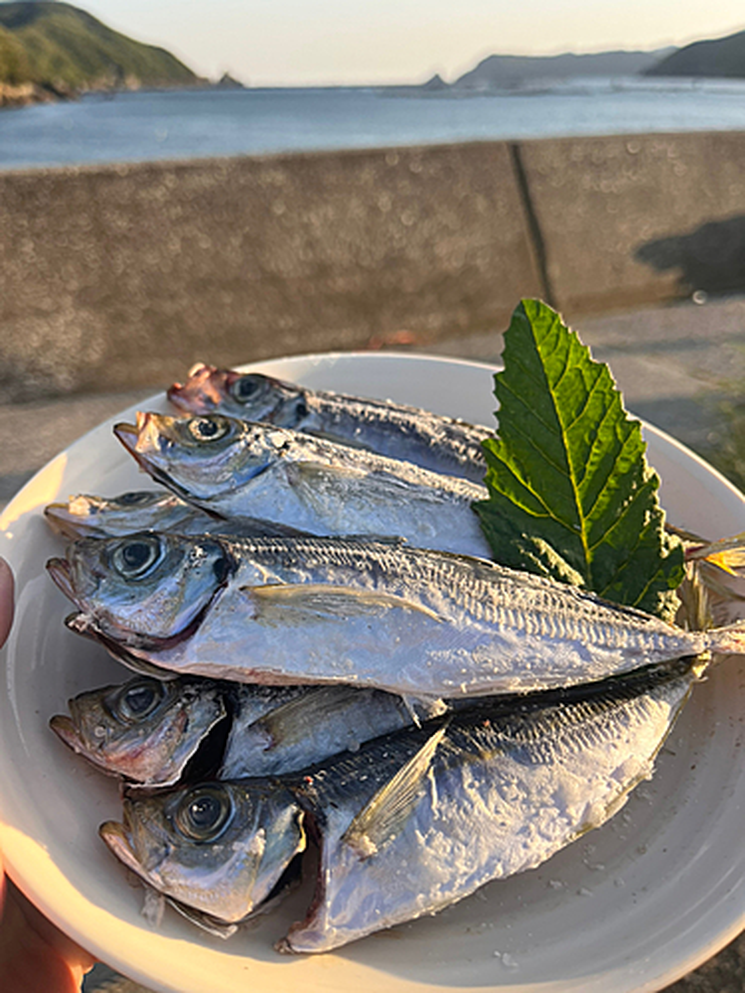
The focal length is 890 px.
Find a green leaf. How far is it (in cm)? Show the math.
Location: (575, 471)
Endpoints: (515, 312), (622, 602)
Size in pixels = √((622 - 515)² + (602 - 312)²) = 309 px
Real size ≈ 7.5 cm
Distance from the camera = focal length × real size / size in pixels = 890 × 7.5 / 309 = 21.6 cm
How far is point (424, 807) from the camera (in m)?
0.165
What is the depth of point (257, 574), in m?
0.179
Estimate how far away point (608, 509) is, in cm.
21.4
